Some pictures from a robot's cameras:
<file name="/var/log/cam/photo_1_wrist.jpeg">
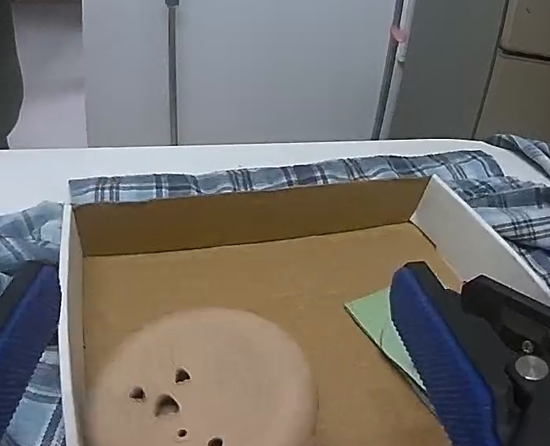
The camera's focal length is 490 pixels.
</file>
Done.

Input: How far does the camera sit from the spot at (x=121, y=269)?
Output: Its depth is about 269 millimetres.
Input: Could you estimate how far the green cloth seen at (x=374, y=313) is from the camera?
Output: Estimated at 270 millimetres.
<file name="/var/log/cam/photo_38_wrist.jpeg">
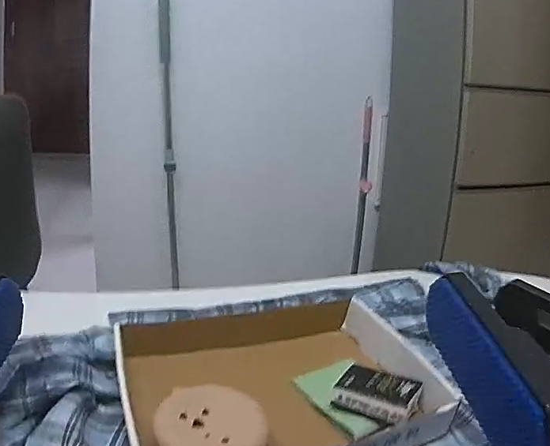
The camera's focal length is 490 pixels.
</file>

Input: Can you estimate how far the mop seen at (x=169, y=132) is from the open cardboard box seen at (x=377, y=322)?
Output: Around 1116 millimetres, point to point.
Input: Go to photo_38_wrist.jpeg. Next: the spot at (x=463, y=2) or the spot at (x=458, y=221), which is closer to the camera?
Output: The spot at (x=463, y=2).
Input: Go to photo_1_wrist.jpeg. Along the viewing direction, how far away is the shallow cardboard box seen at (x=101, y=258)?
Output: Maybe 271 millimetres.
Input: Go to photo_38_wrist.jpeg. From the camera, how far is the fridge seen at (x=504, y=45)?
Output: Its depth is about 1033 millimetres.
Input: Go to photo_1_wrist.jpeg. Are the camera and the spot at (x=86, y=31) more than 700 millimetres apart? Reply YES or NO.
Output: YES.
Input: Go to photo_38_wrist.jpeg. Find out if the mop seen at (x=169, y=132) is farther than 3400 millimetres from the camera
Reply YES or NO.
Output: NO.
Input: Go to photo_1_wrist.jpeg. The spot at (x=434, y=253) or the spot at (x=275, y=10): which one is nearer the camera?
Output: That's the spot at (x=434, y=253).
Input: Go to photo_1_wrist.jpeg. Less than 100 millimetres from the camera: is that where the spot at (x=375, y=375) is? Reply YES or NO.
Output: NO.
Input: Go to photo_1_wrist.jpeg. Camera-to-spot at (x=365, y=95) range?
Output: About 1469 millimetres.
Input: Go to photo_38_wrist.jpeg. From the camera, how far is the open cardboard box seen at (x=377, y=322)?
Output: The open cardboard box seen at (x=377, y=322) sits about 459 millimetres away.
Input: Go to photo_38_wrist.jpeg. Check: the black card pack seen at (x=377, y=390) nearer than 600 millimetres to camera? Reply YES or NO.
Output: YES.
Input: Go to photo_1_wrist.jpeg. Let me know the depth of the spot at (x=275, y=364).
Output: Close to 160 millimetres.
